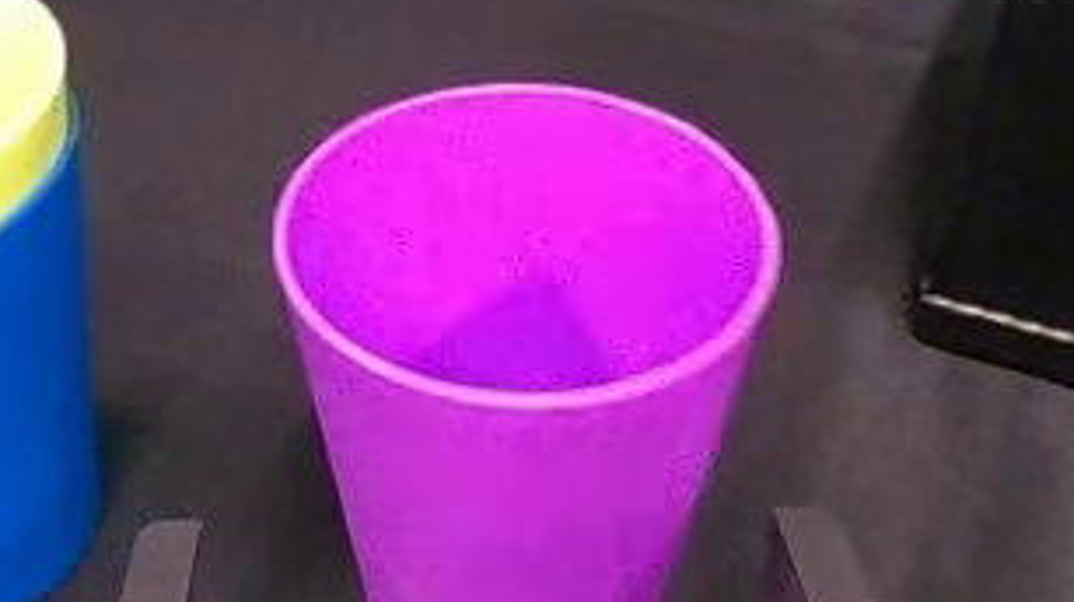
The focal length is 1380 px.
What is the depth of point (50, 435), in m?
0.21
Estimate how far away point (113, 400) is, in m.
0.27
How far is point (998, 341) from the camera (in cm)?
26.1
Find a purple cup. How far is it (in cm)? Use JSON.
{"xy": [530, 274], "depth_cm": 21.6}
